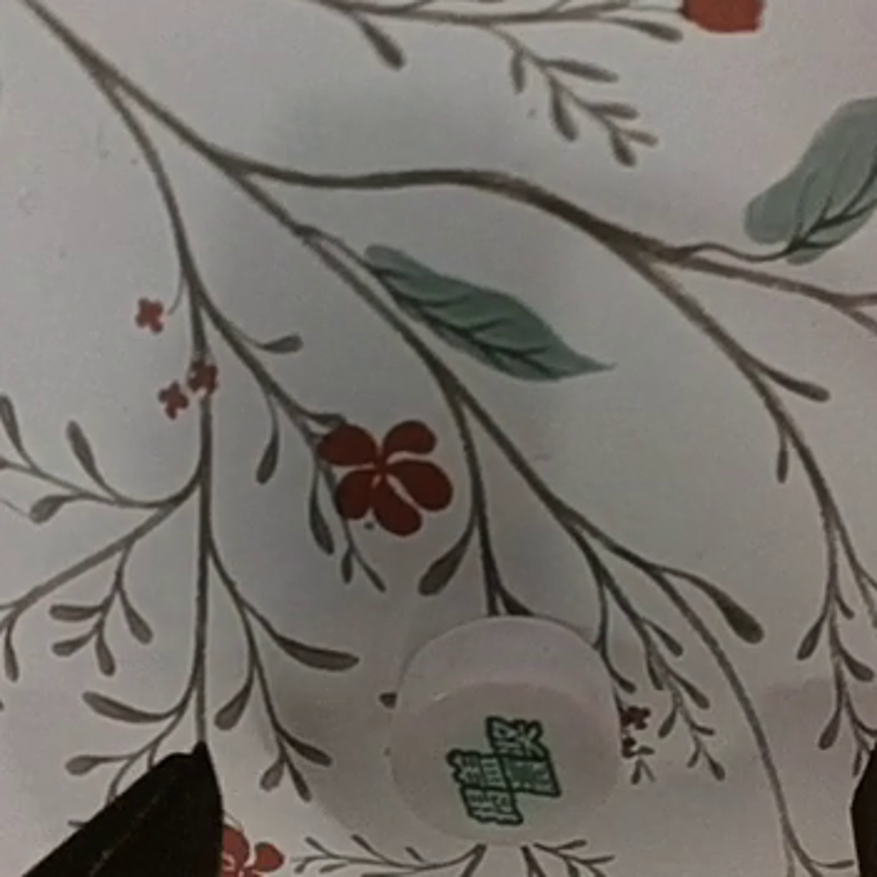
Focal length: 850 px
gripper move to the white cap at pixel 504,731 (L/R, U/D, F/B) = Left by 0.2 inches; up by 0.3 inches; forward by 0.2 inches.
